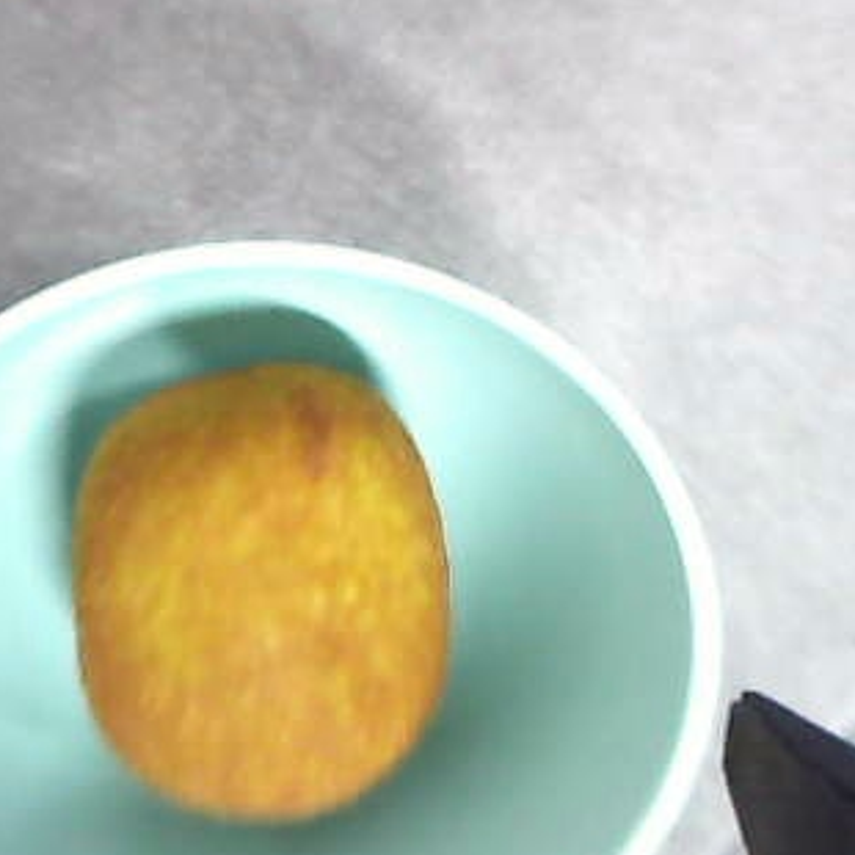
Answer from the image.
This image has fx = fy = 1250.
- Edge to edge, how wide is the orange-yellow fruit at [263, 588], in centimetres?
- About 5.6cm.
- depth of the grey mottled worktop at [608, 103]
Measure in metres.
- Around 0.198m.
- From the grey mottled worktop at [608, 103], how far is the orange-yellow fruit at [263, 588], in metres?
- It comes to 0.094m.
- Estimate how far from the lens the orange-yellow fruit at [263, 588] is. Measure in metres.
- Around 0.176m.
